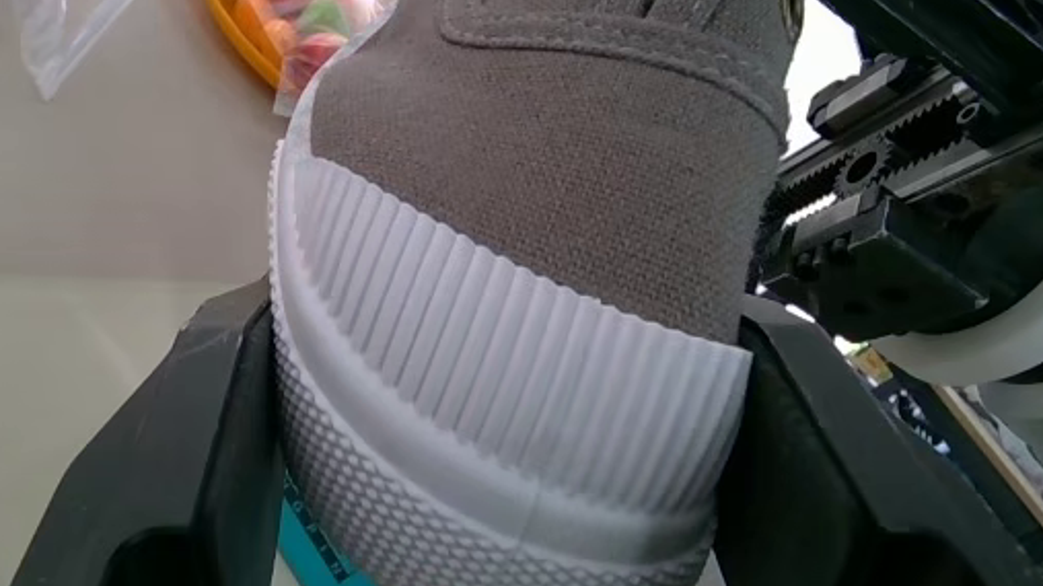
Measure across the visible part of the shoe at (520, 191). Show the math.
Physical size: about 4.7 cm
Edges: (277, 152), (756, 229)
Size in the image = sqrt((756 - 277)^2 + (229 - 152)^2) = 485 px
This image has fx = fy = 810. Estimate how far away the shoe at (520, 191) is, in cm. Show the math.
Distance = focal length * physical size / size in the image = 810 * 4.7 / 485 = 7.8 cm
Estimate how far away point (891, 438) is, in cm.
6.6
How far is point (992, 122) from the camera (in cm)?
13.6
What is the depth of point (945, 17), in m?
0.127
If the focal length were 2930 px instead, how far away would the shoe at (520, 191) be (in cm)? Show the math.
Distance = focal length * physical size / size in the image = 2930 * 4.7 / 485 = 28.4 cm
